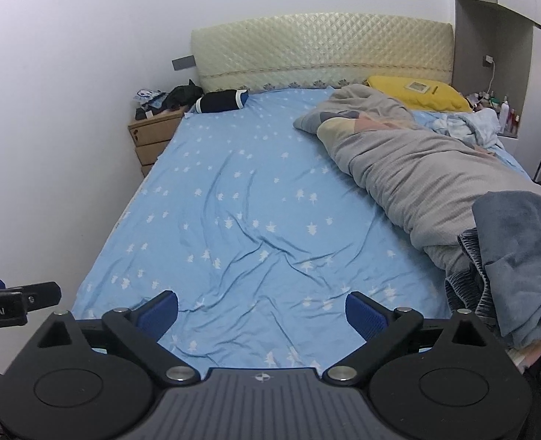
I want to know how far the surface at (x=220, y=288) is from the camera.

62.8cm

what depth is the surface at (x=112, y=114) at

135.1cm

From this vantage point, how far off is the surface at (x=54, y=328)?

6.1cm

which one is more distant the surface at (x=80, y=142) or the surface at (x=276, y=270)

the surface at (x=80, y=142)

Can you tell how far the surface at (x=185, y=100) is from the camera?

152.2cm

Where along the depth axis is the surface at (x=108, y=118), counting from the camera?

132.3cm

